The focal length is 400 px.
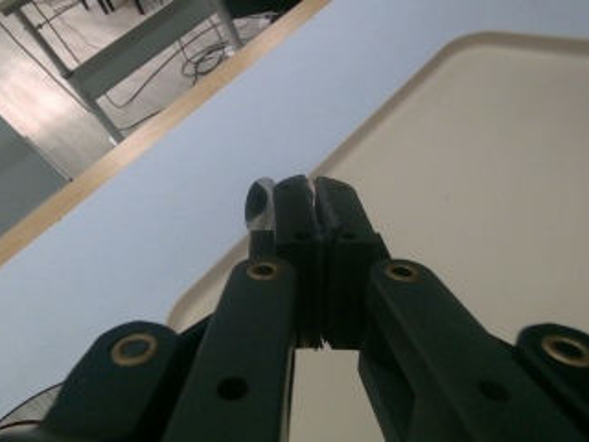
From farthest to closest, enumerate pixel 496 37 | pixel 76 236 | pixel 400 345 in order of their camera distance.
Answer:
pixel 76 236 → pixel 496 37 → pixel 400 345

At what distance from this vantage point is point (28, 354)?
30.7 centimetres

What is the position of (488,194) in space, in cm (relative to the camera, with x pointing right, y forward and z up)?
(12.6, 26.3, 1.7)

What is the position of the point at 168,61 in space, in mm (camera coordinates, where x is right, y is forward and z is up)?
(-809, 2532, 1021)

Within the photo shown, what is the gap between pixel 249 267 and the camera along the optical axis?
0.079 metres

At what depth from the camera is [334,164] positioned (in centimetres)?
32.3

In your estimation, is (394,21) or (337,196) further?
(394,21)

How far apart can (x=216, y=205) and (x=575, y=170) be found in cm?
26.4

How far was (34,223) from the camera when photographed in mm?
474

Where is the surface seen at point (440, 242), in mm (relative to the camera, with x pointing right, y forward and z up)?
(91, 252, -13)

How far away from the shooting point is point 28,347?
31.2 cm

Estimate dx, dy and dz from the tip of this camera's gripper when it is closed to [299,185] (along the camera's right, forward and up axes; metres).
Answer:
(0.000, 0.018, 0.007)

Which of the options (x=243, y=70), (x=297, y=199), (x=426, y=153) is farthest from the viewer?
(x=243, y=70)

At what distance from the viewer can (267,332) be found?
0.204 feet

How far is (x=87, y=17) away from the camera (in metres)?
3.328

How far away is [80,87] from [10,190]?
53.0 cm

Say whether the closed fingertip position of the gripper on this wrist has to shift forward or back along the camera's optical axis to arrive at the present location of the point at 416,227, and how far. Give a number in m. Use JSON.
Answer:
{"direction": "forward", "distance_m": 0.156}

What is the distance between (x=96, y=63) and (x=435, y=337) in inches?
80.60

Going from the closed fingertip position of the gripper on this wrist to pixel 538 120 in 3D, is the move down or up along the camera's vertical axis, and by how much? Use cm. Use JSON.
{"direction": "up", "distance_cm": 6.7}

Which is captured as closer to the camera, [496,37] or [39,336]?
[39,336]

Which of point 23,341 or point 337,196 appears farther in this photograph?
point 23,341

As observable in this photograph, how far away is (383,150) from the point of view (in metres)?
0.319

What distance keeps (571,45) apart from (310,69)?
242 millimetres

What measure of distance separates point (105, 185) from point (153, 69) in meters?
2.466

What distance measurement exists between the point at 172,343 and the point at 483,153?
279 mm

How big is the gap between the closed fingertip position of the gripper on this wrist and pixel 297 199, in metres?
0.004

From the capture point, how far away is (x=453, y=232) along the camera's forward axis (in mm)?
253
